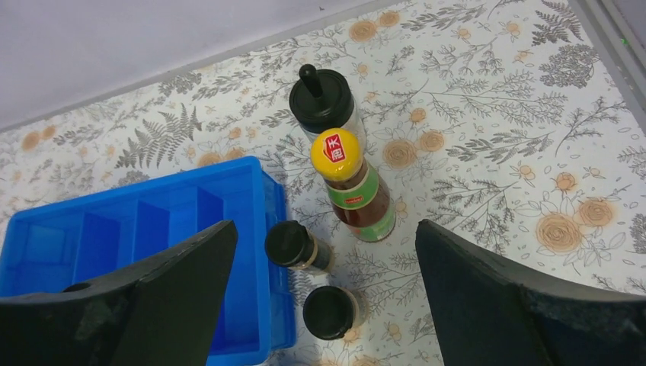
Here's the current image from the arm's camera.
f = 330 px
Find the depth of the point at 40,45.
49.0 centimeters
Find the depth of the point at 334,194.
24.3 centimeters
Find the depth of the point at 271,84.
48.7 centimeters
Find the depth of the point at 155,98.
54.1 centimeters
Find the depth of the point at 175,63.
56.0 centimeters
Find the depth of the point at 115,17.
46.7 centimeters
